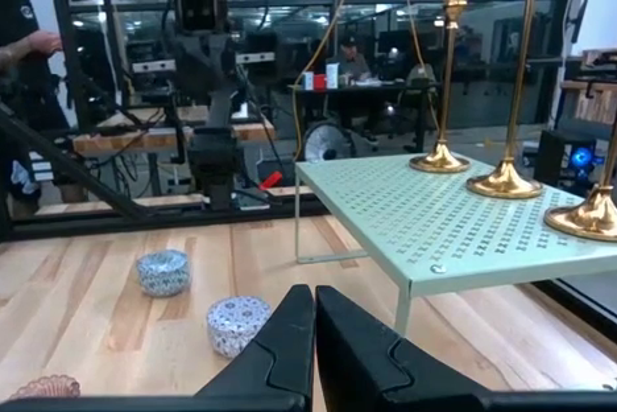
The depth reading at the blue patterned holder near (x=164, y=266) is 51.2 centimeters.
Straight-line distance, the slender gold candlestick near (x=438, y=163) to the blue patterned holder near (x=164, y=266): 34.1 centimeters.
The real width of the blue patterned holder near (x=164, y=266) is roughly 5.7 centimeters.
